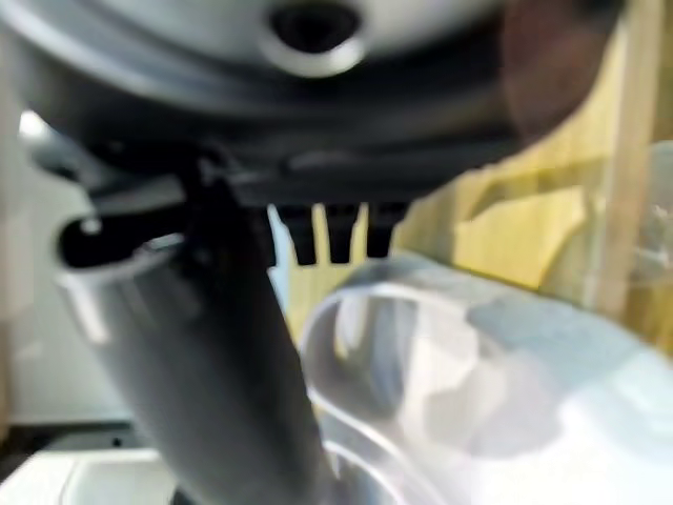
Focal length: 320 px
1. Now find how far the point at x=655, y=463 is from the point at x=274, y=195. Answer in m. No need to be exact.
0.11 m
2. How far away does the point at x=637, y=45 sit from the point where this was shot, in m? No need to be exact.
0.07 m
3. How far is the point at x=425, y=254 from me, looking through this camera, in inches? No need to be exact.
6 in
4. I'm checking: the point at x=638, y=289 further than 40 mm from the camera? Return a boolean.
true
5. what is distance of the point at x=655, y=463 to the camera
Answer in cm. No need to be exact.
7 cm
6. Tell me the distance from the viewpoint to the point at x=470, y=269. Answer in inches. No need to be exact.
5 in
